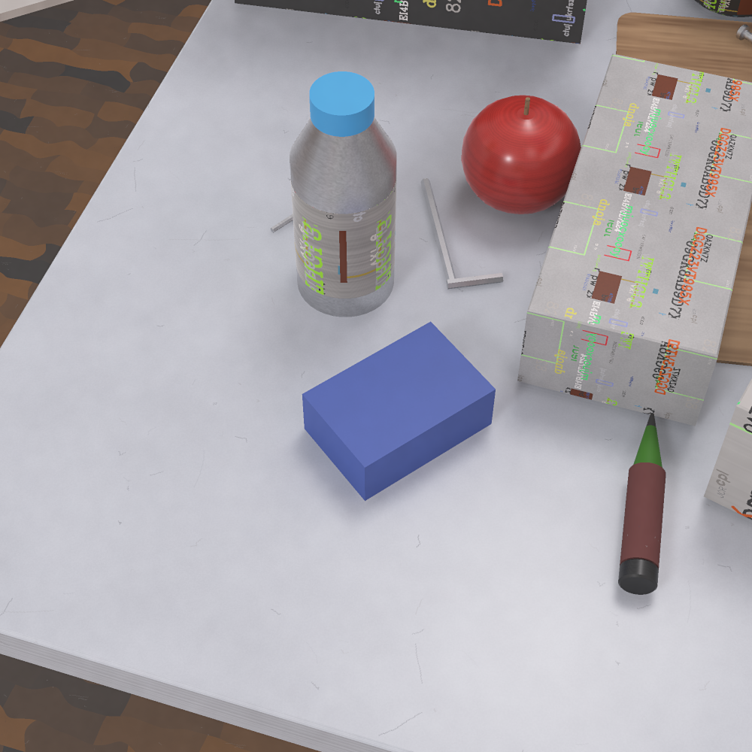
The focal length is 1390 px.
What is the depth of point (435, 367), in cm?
67.1
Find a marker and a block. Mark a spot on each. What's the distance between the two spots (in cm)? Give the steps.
Marker: pixel (643, 517), depth ≈ 63.4 cm
Block: pixel (398, 410), depth ≈ 65.5 cm
Offset across the image ≈ 12.1 cm
Depth offset = 65.5 - 63.4 = 2.1 cm
Distance = √(offset across the image² + depth offset²) = √(12.1² + 2.1²) = 12.3 cm
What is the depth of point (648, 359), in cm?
65.4
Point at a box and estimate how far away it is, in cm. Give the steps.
Position in the image: (646, 243)
Edges: (559, 213), (738, 258)
Size in pixels = √((738 - 559)² + (258 - 213)²) = 185 px
True size ≈ 8.9 cm
Distance = focal length × true size / size in pixels = 1390 × 8.9 / 185 = 66.9 cm
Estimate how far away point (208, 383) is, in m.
0.700
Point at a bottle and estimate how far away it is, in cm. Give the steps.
Position in the image: (344, 199)
Edges: (292, 194), (395, 194)
Size in pixels = 395 - 292 = 103 px
True size ≈ 5.0 cm
Distance = focal length × true size / size in pixels = 1390 × 5.0 / 103 = 67.5 cm
